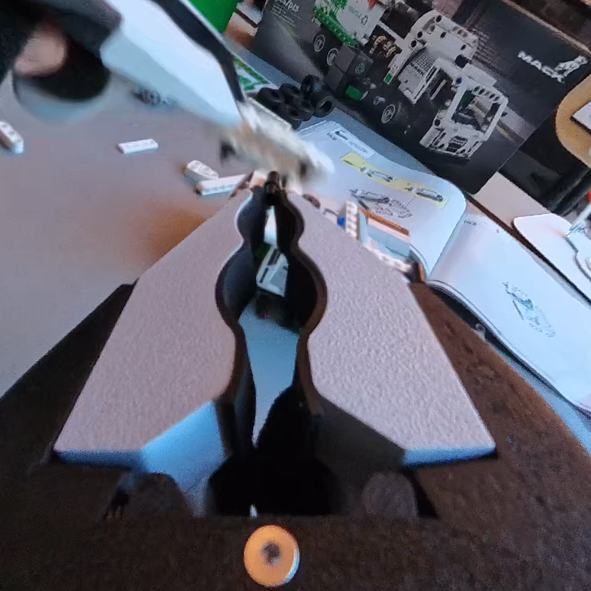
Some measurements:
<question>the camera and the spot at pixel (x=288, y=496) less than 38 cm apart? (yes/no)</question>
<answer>yes</answer>
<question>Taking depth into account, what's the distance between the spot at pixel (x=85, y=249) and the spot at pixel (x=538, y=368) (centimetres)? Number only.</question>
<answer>34.5</answer>
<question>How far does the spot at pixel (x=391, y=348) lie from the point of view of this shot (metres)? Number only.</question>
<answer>0.083</answer>
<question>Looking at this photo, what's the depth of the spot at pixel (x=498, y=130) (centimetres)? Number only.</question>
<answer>52.3</answer>
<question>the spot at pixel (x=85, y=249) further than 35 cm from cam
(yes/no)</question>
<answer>no</answer>
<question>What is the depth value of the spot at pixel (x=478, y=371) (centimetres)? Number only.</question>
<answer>7.9</answer>
